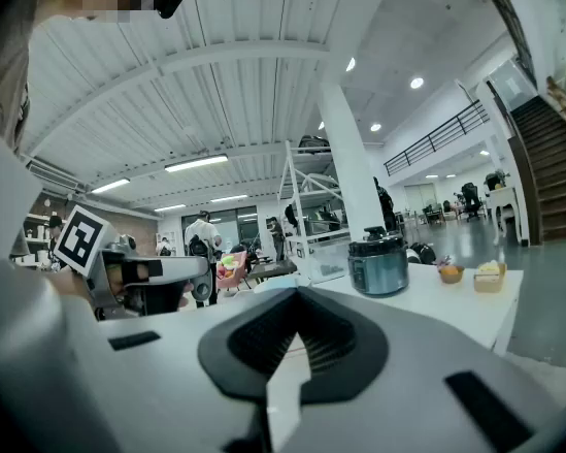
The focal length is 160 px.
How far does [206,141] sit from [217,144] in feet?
0.696

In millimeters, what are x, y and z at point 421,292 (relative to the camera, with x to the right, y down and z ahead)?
(520, 272, 452)

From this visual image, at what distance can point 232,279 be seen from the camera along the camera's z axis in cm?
297.2

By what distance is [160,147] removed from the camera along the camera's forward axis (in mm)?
2209

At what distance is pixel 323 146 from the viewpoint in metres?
1.482

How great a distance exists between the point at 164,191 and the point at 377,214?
5521 mm

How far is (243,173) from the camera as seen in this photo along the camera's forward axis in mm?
4139

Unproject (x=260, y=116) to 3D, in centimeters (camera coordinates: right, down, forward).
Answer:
(-38.0, -168.0, 203.6)

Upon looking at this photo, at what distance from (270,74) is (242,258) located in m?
3.399

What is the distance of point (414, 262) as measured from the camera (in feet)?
3.824

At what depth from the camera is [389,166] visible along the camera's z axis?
6.298 meters

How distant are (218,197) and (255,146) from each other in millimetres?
2861

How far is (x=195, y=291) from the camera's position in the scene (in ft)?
0.745

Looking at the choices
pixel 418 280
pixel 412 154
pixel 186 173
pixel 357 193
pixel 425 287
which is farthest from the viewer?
pixel 412 154

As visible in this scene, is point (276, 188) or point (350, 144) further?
point (276, 188)

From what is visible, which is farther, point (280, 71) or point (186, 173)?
point (186, 173)

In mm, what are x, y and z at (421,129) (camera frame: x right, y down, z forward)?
(5621, -3847, 4168)

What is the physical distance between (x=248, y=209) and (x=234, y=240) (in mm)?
1201

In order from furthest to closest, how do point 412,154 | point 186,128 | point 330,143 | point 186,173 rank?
point 412,154
point 186,173
point 186,128
point 330,143

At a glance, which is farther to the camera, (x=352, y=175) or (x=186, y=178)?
(x=186, y=178)

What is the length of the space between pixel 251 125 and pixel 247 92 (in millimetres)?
684

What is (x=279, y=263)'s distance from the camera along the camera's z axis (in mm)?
2550

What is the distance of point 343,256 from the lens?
154.1 cm
